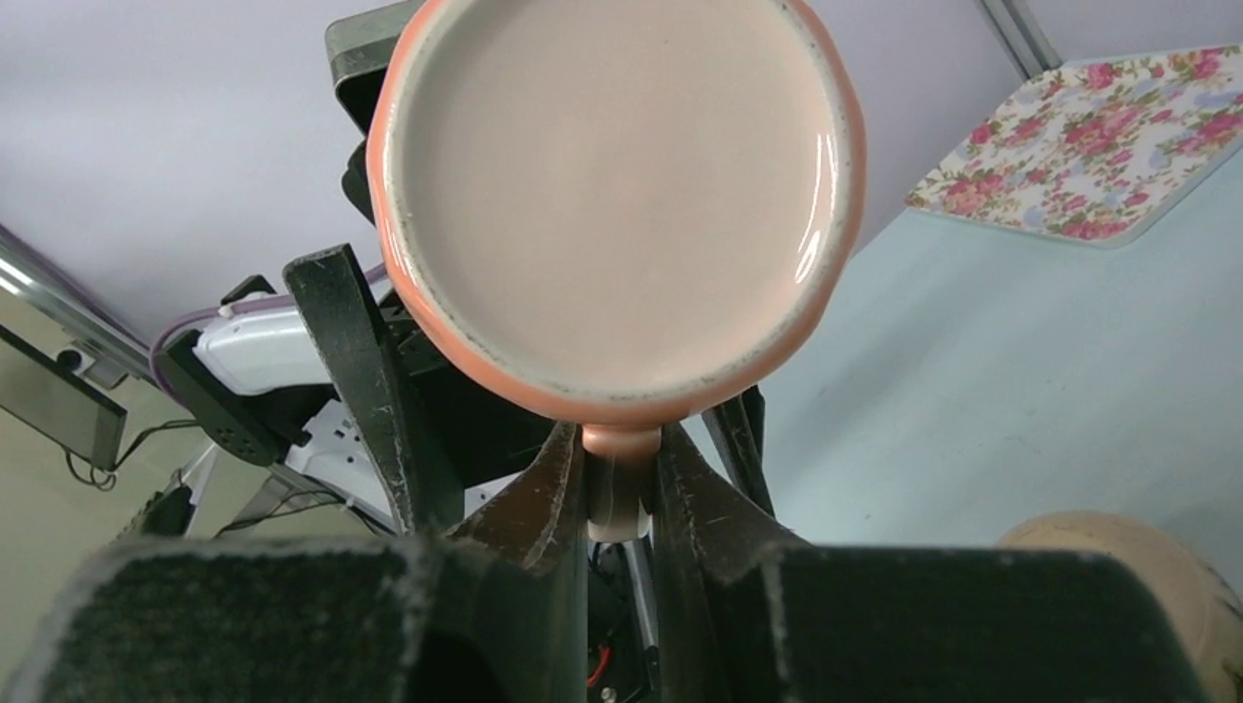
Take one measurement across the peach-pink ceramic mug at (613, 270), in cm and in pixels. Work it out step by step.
Real span ≈ 6.8 cm
Opposite edges: (387, 270), (840, 270)
Span in the image = 840 − 387 = 453 px
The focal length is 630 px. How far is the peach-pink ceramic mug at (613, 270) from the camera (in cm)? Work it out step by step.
Depth = focal length × real span ÷ span in the image = 630 × 6.8 ÷ 453 = 9.5 cm
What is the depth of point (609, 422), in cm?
10.1
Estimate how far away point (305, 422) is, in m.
0.498
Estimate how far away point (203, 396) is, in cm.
44.6
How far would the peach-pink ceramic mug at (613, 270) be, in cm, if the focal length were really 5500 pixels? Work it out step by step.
Depth = focal length × real span ÷ span in the image = 5500 × 6.8 ÷ 453 = 82.6 cm
